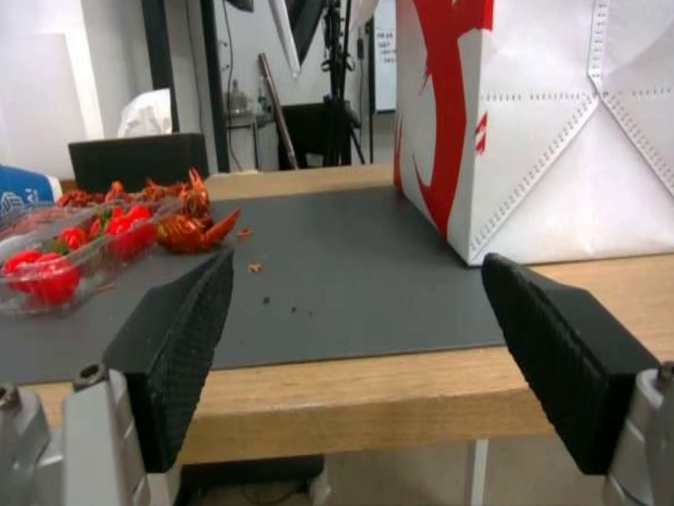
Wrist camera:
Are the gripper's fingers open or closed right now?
The gripper is open.
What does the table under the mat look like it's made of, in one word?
Wood
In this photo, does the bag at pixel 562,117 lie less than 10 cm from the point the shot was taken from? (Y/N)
N
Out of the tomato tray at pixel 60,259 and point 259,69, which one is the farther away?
point 259,69
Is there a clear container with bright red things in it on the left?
Yes, there is a clear container holding bright red items on the left.
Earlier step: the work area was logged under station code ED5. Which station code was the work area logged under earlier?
The work area was logged under station code ED5.
